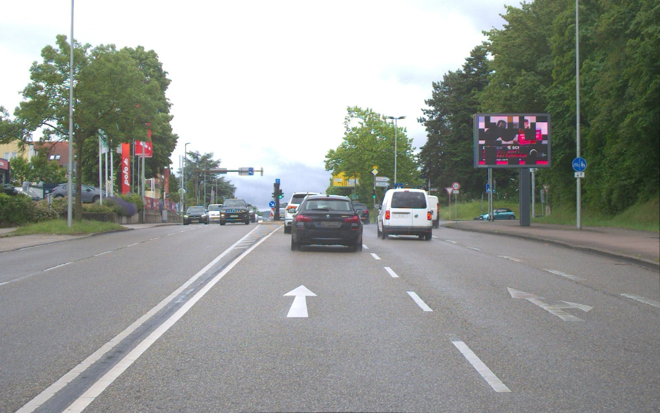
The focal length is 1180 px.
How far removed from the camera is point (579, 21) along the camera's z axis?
57909 millimetres

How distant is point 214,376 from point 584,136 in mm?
59036

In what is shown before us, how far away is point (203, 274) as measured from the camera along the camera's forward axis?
20.8 meters

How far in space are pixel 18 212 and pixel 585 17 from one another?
30272 mm

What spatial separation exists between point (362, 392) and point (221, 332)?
3.73 metres

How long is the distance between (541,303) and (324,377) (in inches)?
286

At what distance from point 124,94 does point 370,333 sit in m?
43.0

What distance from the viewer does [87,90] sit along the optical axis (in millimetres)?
54651

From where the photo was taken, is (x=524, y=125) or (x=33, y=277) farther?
(x=524, y=125)

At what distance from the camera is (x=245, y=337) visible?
1231 cm

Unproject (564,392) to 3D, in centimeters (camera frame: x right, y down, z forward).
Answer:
(186, 148, 926)

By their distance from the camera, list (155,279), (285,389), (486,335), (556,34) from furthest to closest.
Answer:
(556,34), (155,279), (486,335), (285,389)

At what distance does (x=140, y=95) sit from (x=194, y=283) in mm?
34755

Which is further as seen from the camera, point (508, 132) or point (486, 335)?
point (508, 132)

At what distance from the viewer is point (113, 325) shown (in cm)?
1331

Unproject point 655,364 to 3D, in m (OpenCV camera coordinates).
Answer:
(3.00, 1.48, 10.80)

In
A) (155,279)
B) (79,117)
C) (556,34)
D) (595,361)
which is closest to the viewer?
(595,361)

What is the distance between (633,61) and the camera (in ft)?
164

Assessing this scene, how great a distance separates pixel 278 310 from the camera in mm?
14923

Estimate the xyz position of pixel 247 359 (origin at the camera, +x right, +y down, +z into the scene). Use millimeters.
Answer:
(-748, 1444, 10934)

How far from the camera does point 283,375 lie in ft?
32.2

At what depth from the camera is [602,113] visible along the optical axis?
2381 inches

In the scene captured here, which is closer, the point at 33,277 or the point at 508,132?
the point at 33,277
